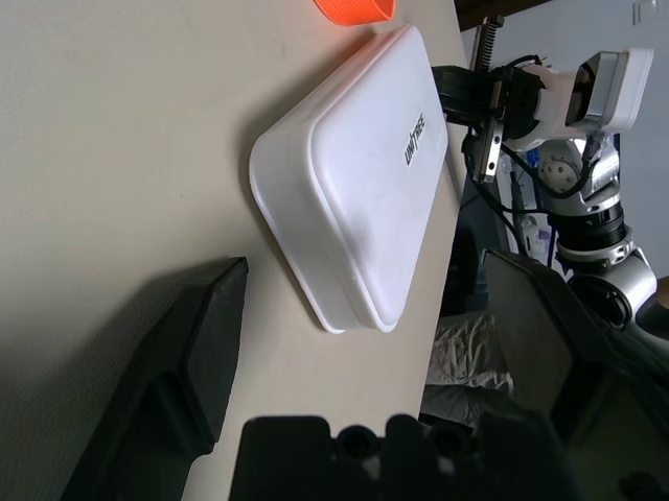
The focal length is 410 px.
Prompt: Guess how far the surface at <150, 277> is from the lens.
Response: approximately 11.4 centimetres

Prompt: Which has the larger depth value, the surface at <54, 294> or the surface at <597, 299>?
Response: the surface at <597, 299>

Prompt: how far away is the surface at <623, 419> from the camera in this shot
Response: approximately 6.9 centimetres

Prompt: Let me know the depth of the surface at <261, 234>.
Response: approximately 15.9 centimetres

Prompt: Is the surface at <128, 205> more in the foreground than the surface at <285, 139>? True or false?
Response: true

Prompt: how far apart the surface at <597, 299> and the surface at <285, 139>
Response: approximately 43.8 centimetres

